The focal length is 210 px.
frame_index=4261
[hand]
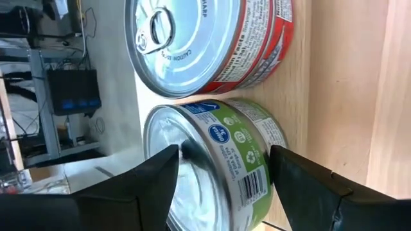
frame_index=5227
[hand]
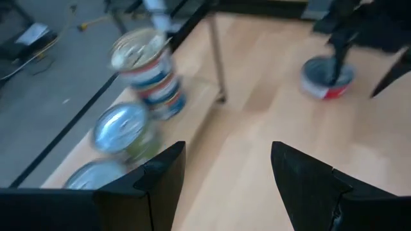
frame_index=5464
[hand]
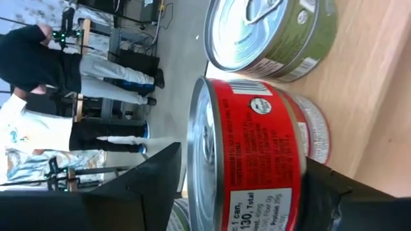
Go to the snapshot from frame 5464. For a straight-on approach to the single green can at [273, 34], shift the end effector 0.030 metres right and 0.059 metres up.
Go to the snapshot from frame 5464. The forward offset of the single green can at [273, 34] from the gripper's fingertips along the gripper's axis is 0.038 metres.
